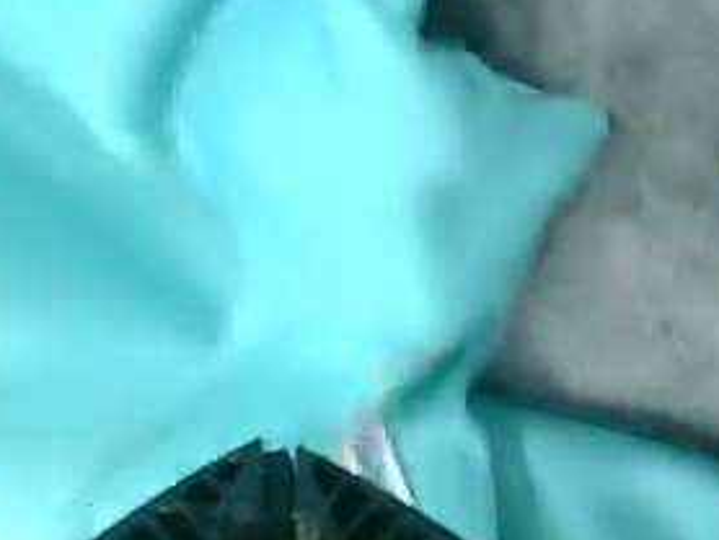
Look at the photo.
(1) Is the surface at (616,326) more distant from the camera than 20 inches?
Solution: no
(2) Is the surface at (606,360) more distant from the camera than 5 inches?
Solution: yes
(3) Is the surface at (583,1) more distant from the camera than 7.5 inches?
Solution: no
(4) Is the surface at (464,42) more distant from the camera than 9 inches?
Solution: no
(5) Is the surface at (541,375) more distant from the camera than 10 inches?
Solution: no
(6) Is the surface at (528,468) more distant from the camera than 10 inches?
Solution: no
